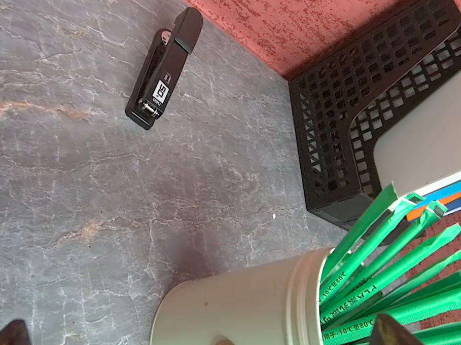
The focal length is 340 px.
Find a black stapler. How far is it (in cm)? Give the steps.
Location: (171, 48)
Edges: (136, 123), (189, 7)
Span in pixels = sqrt((189 - 136)**2 + (123 - 7)**2) = 128 px
True span ~ 14.6 cm
Distance = focal length * true span / span in pixels = 340 * 14.6 / 128 = 38.8 cm
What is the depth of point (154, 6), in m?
0.46
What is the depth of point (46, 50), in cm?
31.6
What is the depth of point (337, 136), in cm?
55.1
